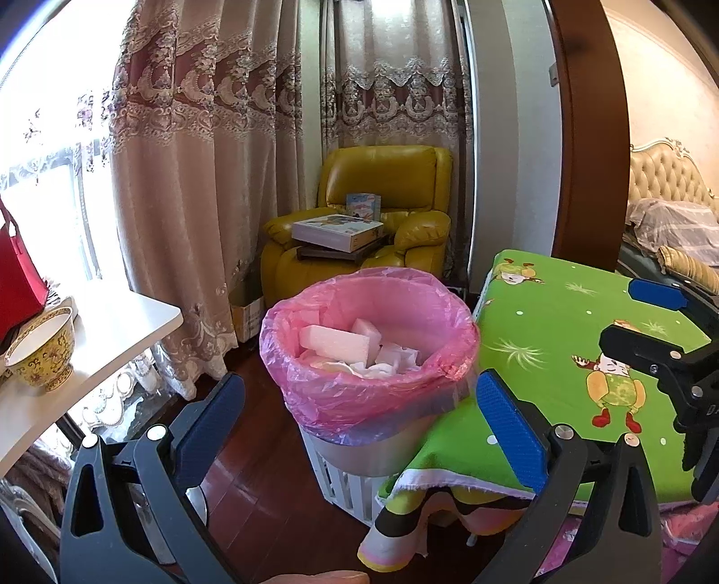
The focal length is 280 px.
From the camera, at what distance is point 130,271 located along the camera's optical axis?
0.676m

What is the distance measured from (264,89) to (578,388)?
5.513 ft

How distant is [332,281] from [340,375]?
0.658 ft

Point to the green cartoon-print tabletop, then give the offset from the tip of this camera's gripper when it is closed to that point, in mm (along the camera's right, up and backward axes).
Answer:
(548, 324), offset (276, -6, -212)

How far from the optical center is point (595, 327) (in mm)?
317

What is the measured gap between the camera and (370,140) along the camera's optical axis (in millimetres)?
1759

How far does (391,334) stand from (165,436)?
15.68 inches

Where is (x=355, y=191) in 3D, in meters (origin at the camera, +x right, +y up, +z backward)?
(-0.042, 0.648, -1.623)

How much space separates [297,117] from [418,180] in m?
0.807

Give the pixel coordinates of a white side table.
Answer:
(117, 328)

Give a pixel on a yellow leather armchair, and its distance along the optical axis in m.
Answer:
(387, 211), 1.581 m

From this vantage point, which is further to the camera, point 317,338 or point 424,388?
point 317,338

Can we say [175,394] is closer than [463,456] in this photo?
No

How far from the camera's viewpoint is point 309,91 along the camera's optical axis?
1469 mm

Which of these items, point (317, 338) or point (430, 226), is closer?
point (317, 338)

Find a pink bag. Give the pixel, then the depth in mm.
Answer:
[315,395], 230 mm

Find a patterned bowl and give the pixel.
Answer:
(43, 355)

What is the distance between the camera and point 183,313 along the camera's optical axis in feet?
3.003

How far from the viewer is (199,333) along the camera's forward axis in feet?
3.189

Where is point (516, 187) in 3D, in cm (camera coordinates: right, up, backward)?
(92.3, 65.7, -138.2)

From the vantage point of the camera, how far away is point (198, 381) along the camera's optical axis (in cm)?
107.9

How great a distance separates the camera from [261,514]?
2.087 ft
